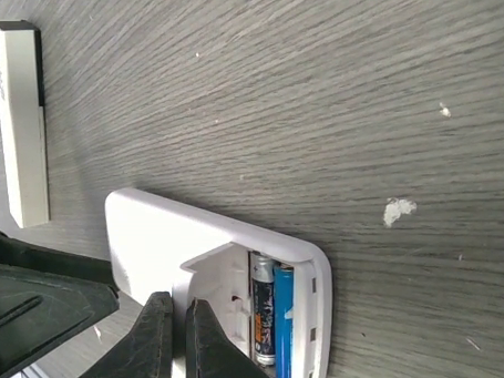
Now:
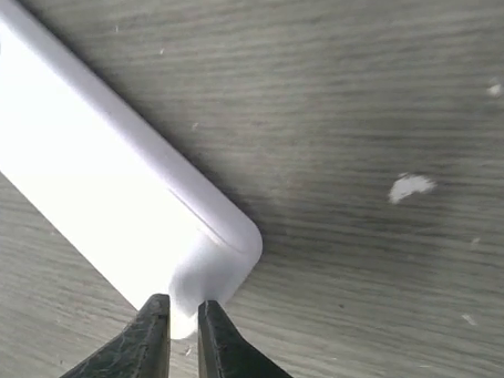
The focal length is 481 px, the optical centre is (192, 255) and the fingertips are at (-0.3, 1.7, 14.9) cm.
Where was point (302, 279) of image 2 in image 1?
[330, 309]
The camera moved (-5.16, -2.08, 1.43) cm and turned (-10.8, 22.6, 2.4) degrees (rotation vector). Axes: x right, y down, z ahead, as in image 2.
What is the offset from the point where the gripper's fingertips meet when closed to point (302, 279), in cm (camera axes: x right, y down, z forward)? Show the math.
Same point in image 1: (330, 309)
Lens distortion: small
Corrected for the turn = (330, 309) rotated by (10.8, -22.6, -2.4) degrees = (136, 215)
Parallax in x = 136 - 302 = -166 px
Pixels from centre = 136 - 192 = -56 px
Depth = (focal length * move right - pixels from centre * move ahead) / parallax = (481 * (-5.16) - (-56) * 1.43) / (-166) = (-2481.96 - (-80.08)) / (-166) = -2401.88 / (-166) = 14.5 cm
Right of the camera = (x - centre x) * depth / focal length = (302 - 192) * 14.5 / 481 = 3.3 cm
Down from the camera = (y - centre y) * depth / focal length = (279 - 255) * 14.5 / 481 = 0.7 cm
Offset = (right, down, depth) - fingertips = (3.3, 0.7, 14.5) - (-0.3, 1.7, 14.9) = (3.6, -1.0, -0.4) cm
If I closed now, would that point be between the fingertips? maybe
